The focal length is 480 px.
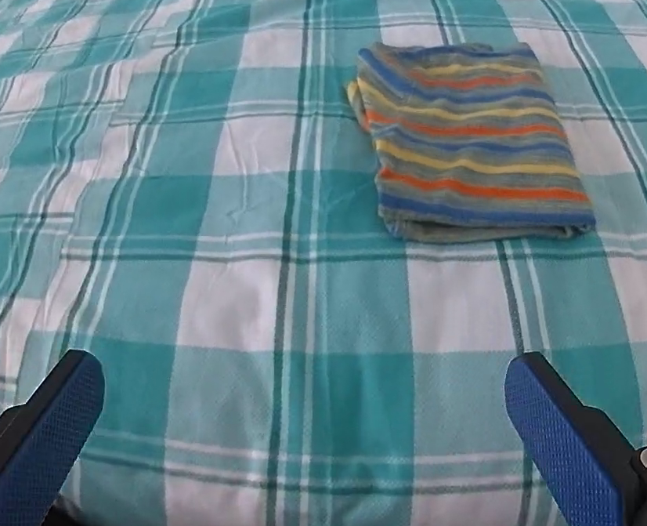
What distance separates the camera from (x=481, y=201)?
38.2 centimetres

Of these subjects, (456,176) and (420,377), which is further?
(456,176)

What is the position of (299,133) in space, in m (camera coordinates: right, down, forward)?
(-0.023, -0.126, 0.462)

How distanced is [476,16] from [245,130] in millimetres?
353

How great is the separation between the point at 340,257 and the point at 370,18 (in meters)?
0.360

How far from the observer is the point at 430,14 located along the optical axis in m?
0.563

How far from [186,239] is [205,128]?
0.138 metres

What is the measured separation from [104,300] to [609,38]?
2.234 feet

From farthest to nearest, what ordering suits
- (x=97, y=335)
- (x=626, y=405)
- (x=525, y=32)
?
(x=525, y=32) → (x=97, y=335) → (x=626, y=405)

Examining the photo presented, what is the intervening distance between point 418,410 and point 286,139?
28.2 cm

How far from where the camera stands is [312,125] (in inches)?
18.44

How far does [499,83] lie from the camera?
46.4 cm

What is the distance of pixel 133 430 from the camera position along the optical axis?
323 millimetres

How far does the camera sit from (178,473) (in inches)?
12.34

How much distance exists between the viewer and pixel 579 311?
1.123 feet

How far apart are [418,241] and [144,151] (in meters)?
0.290

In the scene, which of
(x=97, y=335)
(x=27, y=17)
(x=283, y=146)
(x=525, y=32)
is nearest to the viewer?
(x=97, y=335)

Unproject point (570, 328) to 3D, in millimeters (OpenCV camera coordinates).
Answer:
(189, 54, 335)

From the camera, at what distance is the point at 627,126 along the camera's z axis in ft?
1.464

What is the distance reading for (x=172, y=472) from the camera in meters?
0.314

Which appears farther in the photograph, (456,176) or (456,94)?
(456,94)

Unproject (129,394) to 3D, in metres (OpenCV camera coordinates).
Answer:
(-0.144, 0.102, 0.335)

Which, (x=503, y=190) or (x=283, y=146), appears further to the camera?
(x=283, y=146)
